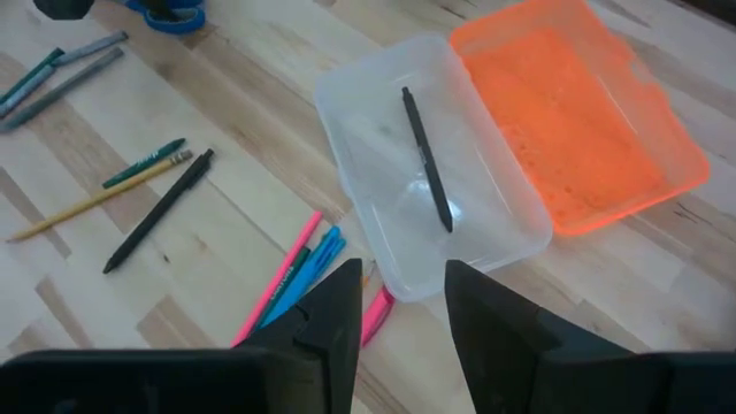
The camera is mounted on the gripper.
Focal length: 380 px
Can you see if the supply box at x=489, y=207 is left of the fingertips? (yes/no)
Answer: No
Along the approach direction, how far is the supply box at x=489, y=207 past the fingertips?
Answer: Roughly 20.4 cm
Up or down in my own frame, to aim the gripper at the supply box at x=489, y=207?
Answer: Down
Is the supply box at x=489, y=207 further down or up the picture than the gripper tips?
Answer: Up
